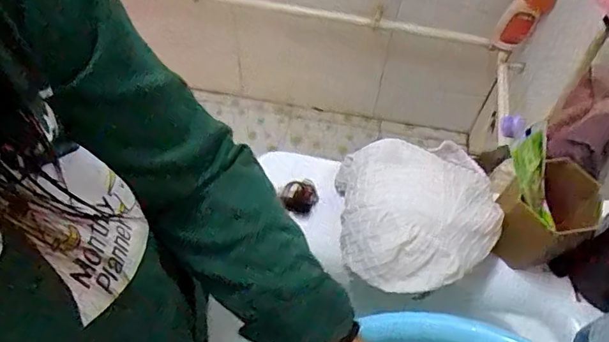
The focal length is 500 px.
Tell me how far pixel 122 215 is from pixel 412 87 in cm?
129.4

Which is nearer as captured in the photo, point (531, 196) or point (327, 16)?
point (531, 196)

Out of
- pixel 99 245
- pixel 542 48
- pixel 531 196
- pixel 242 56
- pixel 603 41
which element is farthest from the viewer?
pixel 242 56

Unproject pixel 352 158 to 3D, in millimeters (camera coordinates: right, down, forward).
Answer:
(51, -13, 534)

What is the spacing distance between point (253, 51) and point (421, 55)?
21.84 inches

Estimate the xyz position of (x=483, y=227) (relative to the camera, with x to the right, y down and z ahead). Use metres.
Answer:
(0.162, 0.051, 0.454)

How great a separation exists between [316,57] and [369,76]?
0.176 meters

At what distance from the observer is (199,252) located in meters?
0.349

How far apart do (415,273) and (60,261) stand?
12.08 inches

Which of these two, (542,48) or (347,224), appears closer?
(347,224)

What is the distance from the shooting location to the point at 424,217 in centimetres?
44.6

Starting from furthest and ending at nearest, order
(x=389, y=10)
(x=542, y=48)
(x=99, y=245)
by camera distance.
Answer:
(x=389, y=10) > (x=542, y=48) > (x=99, y=245)

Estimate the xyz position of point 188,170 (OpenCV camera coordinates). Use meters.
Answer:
(-0.076, 0.000, 0.330)

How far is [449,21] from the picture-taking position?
1257mm

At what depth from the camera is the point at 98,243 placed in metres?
0.243

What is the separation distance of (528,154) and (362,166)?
15.2 cm

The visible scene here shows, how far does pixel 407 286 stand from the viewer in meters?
0.447

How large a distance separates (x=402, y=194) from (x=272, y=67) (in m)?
1.254

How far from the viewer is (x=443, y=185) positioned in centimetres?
46.6

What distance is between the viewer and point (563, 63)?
115.7 centimetres

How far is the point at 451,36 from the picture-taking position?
127.1 centimetres

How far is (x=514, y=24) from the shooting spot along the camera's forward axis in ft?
3.825

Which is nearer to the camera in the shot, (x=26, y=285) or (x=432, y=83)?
(x=26, y=285)
